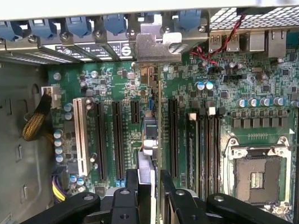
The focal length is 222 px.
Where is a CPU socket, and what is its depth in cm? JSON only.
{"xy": [257, 176], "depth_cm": 25.0}
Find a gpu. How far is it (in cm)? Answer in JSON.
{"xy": [153, 135], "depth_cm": 14.7}
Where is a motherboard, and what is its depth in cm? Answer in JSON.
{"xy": [221, 85], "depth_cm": 24.0}
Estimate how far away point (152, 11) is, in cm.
9.0
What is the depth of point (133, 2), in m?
0.09
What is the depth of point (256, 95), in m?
0.24
